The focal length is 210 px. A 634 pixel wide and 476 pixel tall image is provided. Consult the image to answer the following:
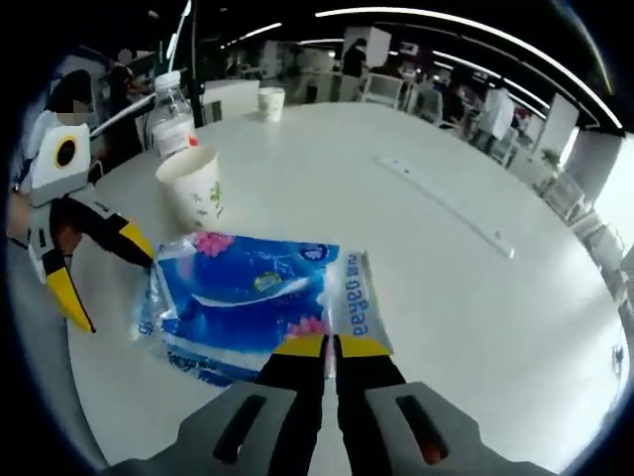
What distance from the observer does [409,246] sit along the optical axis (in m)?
0.224

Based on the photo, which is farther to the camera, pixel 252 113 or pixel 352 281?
pixel 252 113

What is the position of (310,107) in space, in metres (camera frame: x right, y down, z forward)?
(-0.054, -0.468, 0.624)

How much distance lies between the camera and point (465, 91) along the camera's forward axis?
161.6cm

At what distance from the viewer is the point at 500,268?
21.5cm

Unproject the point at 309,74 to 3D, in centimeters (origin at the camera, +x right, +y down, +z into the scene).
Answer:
(-34.8, -350.0, 337.3)

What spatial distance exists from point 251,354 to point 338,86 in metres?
3.830

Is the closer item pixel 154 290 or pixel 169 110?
pixel 154 290

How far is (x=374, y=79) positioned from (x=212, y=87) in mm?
1826

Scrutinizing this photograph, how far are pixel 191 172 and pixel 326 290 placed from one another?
0.193 m

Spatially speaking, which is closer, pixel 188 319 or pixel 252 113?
pixel 188 319

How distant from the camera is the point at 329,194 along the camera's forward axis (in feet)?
0.894

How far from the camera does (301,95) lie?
12.170 ft

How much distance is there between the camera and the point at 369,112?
66.1 centimetres

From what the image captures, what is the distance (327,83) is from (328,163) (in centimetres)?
382.2

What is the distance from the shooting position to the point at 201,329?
0.123 metres

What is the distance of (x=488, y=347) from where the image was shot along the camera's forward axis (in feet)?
0.471
